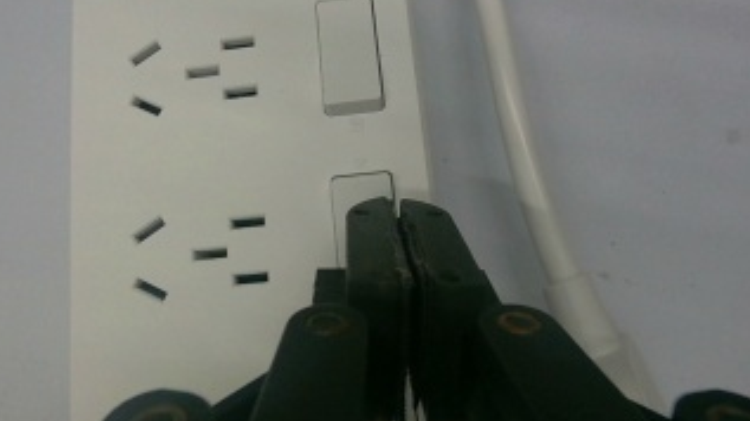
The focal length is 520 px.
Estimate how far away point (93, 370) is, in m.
0.113
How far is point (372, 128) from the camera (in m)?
0.117
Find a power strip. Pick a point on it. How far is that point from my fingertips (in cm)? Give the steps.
Where the fingertips would meet: pixel (390, 242), depth ≈ 11.2 cm
Power strip: pixel (247, 126), depth ≈ 12.0 cm
Ahead = object depth − fingertip depth = 12.0 − 11.2 = 0.8 cm
Right of the fingertips ≈ -3.3 cm
Down from the fingertips ≈ -2.6 cm
Distance = √(ahead² + right² + down²) = √(0.8² + (-3.3)² + (-2.6)²) = 4.3 cm
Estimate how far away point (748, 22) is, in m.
0.137
